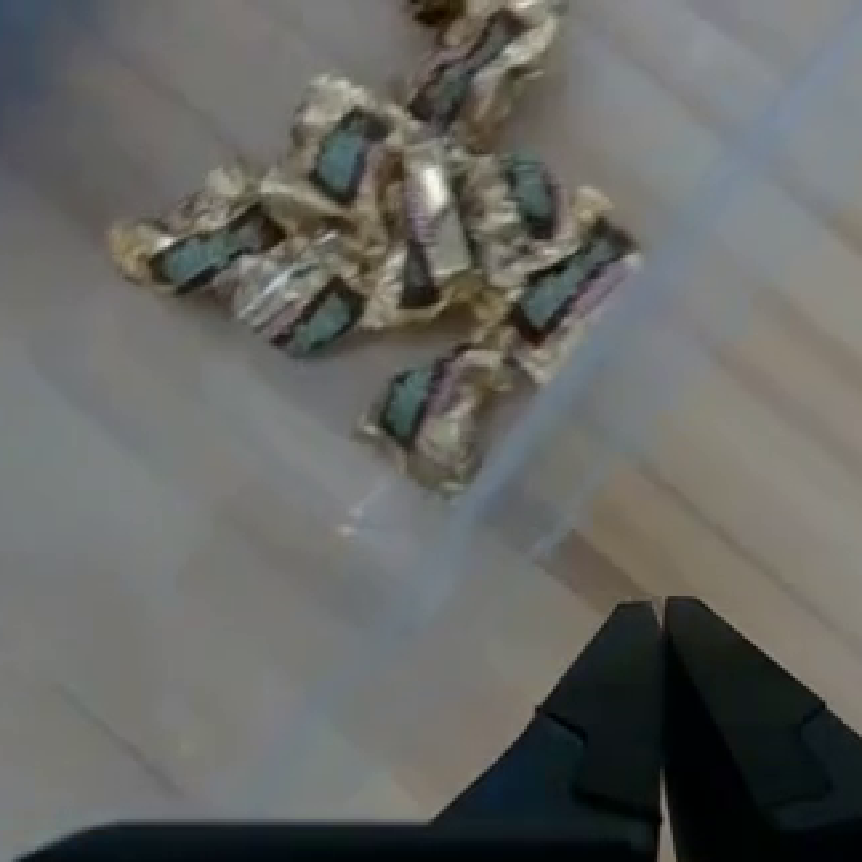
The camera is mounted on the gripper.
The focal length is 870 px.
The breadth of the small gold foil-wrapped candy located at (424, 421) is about 1.1 in.
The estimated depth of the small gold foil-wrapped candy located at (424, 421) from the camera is 10.1 in.
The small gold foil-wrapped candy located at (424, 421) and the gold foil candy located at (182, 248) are 3.6 in apart.
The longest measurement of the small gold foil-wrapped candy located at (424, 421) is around 1.7 in.
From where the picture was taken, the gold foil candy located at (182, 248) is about 10.2 in away.
